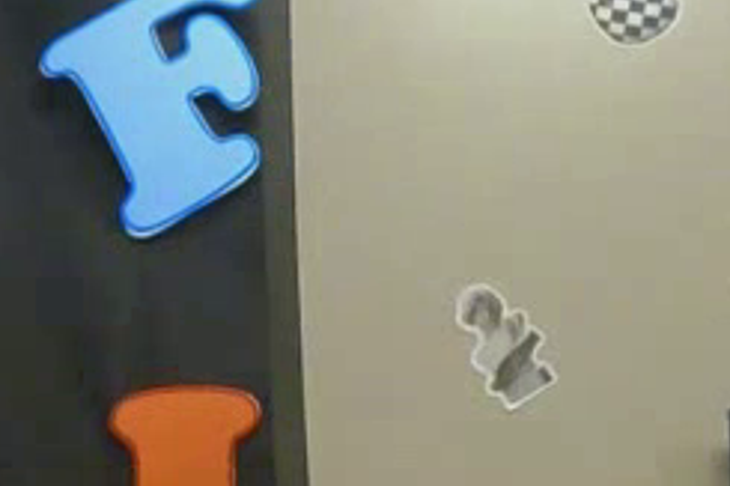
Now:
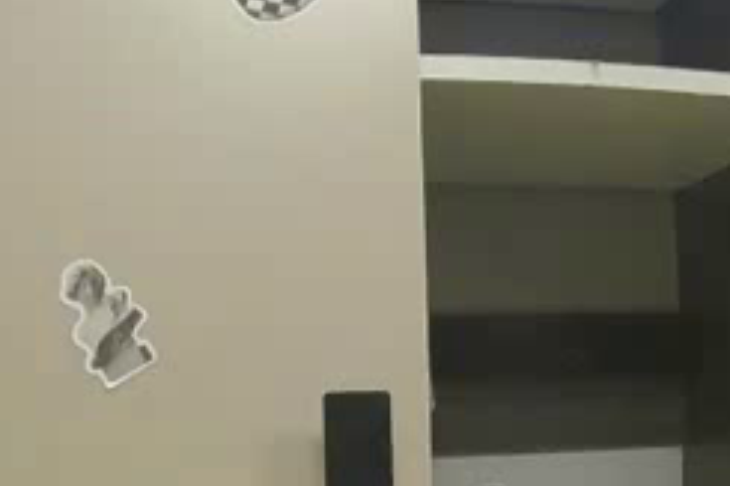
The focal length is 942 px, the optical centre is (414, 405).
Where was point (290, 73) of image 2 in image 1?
[660, 94]
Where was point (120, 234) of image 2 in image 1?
[507, 257]
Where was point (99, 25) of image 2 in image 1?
[465, 52]
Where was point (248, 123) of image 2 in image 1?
[628, 146]
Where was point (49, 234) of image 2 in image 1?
[437, 259]
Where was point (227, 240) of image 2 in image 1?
[620, 261]
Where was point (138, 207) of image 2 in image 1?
[529, 231]
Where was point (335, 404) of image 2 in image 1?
out of view
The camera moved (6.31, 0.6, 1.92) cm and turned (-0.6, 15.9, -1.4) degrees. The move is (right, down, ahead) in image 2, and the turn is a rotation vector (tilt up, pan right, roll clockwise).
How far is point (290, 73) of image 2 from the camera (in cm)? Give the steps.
Match in image 1: (660, 94)
Lens distortion: too large to triangulate
Estimated depth ≈ 43.1 cm
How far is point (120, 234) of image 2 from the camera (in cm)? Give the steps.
Match in image 1: (507, 257)
Lens distortion: too large to triangulate
Estimated depth ≈ 41.7 cm
